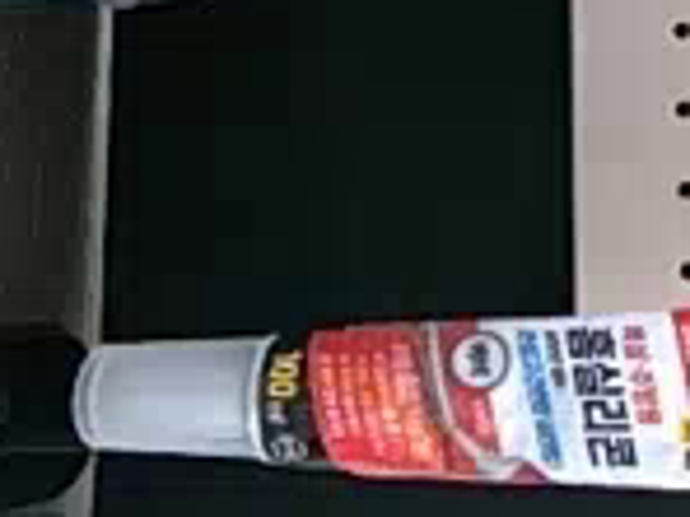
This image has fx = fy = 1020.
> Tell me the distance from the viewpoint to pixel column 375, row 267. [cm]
about 48.7cm
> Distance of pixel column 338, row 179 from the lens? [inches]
about 19.5in
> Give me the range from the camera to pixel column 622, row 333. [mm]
about 236mm
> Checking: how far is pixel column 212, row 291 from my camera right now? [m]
about 0.524m
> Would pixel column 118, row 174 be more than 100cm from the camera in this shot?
no
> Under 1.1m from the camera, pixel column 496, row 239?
yes
